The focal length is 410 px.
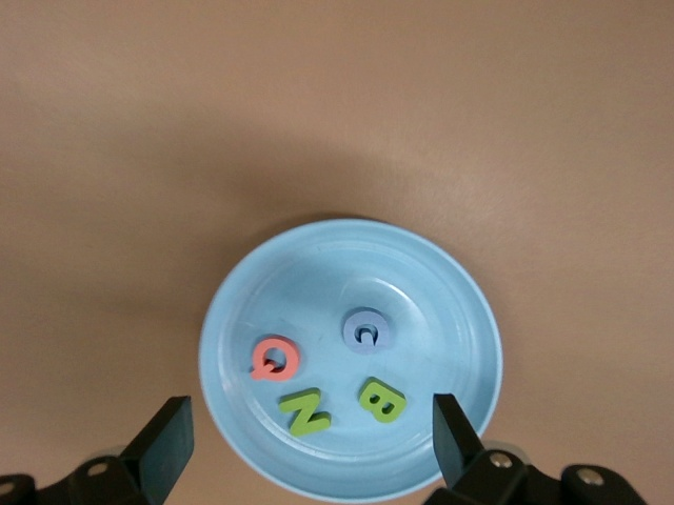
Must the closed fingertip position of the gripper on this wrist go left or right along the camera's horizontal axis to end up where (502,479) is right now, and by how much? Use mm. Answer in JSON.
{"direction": "right", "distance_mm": 50}

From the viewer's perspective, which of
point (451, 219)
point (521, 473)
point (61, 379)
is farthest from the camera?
point (61, 379)

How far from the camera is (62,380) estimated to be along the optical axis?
30.4cm

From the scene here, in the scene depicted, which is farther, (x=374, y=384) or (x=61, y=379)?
(x=61, y=379)

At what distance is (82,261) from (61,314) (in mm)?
44

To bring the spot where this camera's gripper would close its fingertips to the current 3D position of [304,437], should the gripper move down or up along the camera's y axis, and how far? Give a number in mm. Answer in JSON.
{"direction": "down", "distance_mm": 72}

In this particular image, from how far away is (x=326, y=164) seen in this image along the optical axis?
27.0cm

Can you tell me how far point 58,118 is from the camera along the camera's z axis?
10.80 inches

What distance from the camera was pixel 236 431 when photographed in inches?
11.13

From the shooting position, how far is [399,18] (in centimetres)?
25.4

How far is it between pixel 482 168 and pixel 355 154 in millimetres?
84

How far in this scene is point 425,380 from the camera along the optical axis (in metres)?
0.284

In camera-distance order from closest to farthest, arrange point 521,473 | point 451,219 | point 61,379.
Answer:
point 521,473, point 451,219, point 61,379

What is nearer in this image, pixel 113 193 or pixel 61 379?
pixel 113 193

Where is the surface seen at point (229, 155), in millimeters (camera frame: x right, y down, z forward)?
(-74, -66, 273)

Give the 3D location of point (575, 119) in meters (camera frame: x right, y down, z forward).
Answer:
(0.151, -0.086, 0.259)

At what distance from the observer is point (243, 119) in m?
0.269

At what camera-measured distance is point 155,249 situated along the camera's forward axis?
28.5 cm

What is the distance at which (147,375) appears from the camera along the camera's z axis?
0.300 meters

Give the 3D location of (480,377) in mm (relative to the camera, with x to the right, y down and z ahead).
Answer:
(94, 82, 269)

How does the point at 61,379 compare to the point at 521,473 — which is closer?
the point at 521,473

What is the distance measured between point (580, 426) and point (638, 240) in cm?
13.7

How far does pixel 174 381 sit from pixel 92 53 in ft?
0.765

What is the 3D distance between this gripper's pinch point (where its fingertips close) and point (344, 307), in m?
0.119

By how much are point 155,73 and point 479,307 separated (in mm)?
261

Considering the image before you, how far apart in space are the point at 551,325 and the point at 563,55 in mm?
177

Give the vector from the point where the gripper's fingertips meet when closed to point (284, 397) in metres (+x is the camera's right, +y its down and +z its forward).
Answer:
(-0.028, 0.042, 0.126)
